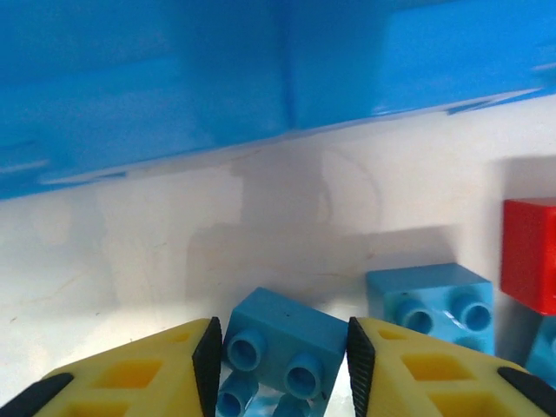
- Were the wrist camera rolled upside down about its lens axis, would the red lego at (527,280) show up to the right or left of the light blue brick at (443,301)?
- left
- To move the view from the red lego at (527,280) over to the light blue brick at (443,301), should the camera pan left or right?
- left
